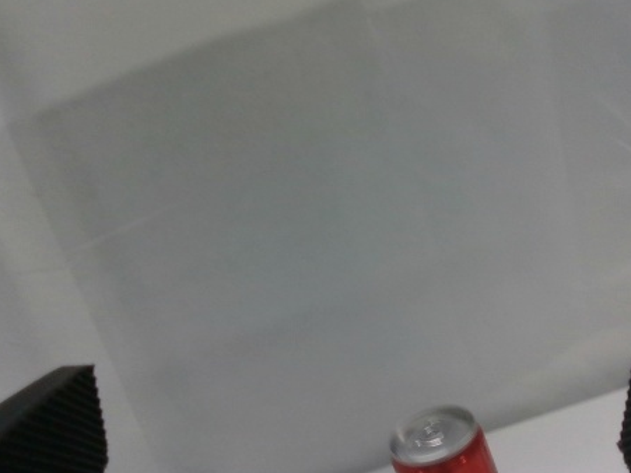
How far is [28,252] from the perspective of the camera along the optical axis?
0.583m

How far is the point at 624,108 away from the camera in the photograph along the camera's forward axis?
1.840 feet

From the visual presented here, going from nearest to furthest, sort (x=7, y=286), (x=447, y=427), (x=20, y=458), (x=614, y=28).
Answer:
1. (x=20, y=458)
2. (x=447, y=427)
3. (x=614, y=28)
4. (x=7, y=286)

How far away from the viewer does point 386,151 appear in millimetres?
562

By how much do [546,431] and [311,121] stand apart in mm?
350

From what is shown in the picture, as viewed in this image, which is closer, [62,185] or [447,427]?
[447,427]

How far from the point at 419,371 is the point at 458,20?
1.061 feet

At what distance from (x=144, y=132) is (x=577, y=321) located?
0.439 m

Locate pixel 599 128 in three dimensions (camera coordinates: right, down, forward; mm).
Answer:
(256, -98, 564)

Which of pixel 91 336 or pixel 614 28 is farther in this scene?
pixel 91 336

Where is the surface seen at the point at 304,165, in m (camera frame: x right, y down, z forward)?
(-0.010, -0.063, 0.565)

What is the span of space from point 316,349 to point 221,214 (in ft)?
0.513

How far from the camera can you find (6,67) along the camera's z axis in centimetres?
54.2

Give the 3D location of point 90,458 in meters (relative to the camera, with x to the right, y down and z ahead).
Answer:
(-0.040, 0.040, 0.115)

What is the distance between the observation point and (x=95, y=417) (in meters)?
0.118

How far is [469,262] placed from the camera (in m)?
0.587

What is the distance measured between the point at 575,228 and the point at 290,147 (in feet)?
0.904

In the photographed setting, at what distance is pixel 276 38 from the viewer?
0.538 m

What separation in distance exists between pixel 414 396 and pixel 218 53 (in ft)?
1.203

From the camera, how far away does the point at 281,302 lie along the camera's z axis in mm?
594

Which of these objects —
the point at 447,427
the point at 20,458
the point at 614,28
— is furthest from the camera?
the point at 614,28

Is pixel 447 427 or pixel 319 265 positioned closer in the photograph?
pixel 447 427

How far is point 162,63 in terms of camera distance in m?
0.543
